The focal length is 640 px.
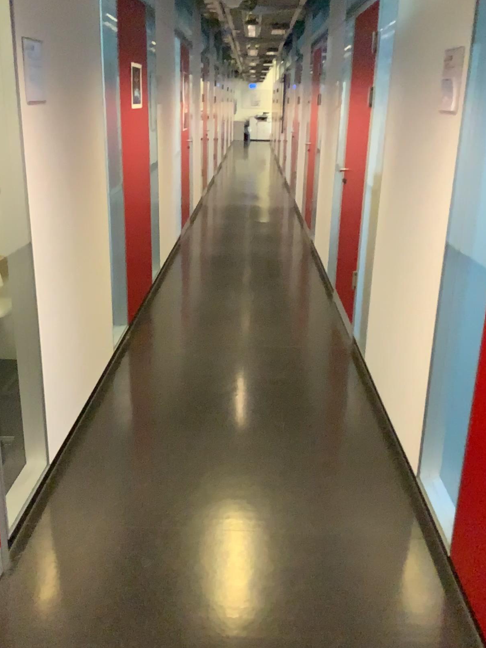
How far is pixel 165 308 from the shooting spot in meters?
4.89

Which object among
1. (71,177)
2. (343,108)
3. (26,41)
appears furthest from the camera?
(343,108)

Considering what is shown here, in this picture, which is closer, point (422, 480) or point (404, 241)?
point (422, 480)

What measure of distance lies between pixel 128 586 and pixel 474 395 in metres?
1.25

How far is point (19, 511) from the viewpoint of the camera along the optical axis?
2.42 meters

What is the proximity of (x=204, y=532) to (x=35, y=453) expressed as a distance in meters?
0.81

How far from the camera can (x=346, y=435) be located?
3.08 m

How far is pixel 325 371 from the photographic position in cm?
367

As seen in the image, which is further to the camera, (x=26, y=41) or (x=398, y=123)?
(x=398, y=123)

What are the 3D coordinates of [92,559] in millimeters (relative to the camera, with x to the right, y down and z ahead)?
(-513, 802, 2199)

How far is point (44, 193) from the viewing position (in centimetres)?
244

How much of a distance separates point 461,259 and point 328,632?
4.38ft

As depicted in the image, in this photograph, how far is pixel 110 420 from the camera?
3152 mm

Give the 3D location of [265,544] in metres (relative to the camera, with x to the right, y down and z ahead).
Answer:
(0.08, 0.78, 2.30)

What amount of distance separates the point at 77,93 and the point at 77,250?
691 mm

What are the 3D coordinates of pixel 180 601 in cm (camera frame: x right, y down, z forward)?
(-20, 88, 204)

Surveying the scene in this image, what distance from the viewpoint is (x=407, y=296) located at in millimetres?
2888

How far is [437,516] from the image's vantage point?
2.42 meters

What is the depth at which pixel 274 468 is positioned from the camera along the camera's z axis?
2780 millimetres

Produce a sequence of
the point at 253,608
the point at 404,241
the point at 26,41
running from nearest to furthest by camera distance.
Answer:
1. the point at 253,608
2. the point at 26,41
3. the point at 404,241

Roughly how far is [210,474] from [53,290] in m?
1.01

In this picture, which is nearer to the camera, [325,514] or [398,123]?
[325,514]

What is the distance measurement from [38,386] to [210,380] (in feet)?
4.07
